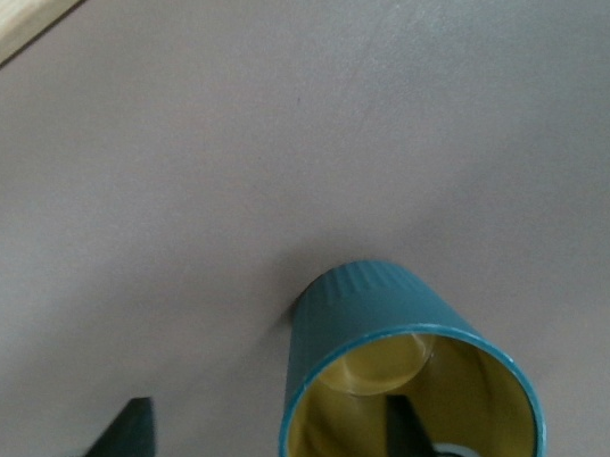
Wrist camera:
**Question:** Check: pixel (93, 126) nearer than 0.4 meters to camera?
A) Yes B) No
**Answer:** A) Yes

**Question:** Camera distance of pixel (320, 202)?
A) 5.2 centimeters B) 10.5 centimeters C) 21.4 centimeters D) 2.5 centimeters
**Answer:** C) 21.4 centimeters

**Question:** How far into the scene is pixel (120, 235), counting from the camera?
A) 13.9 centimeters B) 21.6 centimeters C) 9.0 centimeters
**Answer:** B) 21.6 centimeters

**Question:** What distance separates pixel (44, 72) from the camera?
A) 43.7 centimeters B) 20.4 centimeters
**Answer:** B) 20.4 centimeters

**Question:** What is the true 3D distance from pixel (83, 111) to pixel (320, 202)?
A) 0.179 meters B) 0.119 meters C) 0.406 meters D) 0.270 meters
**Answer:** B) 0.119 meters

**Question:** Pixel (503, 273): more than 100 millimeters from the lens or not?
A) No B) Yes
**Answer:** B) Yes

